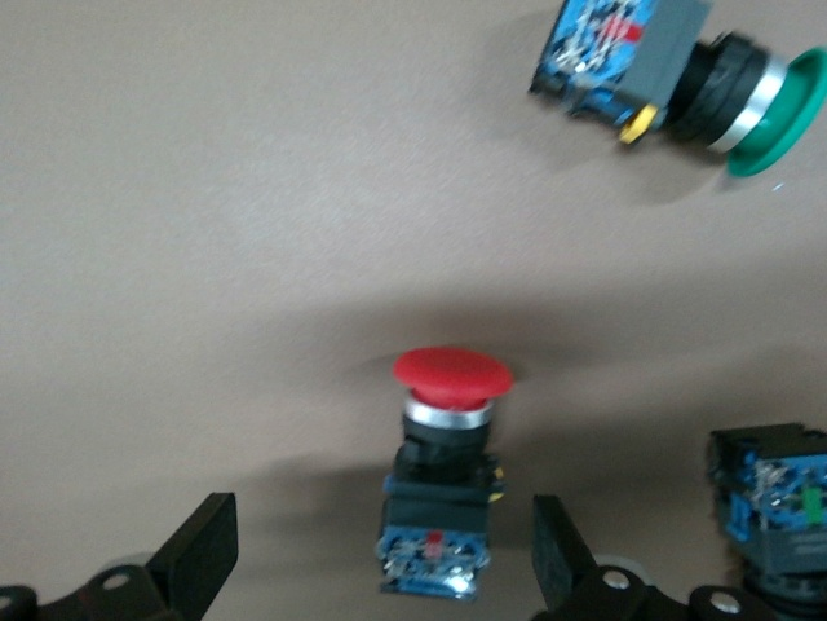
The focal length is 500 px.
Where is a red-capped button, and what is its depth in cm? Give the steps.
Pixel: (446, 453)
Edge pixels: (432, 595), (456, 348)
Apparent size = √((456 − 432)² + (595 − 348)²) = 248 px
Real size ≈ 8.1 cm
Depth = focal length × real size ÷ apparent size = 500 × 8.1 ÷ 248 = 16.3 cm
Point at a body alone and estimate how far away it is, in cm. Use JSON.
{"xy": [775, 497], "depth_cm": 15.6}
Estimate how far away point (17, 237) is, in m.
0.18
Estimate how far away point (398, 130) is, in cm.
17.2
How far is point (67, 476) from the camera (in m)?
0.19
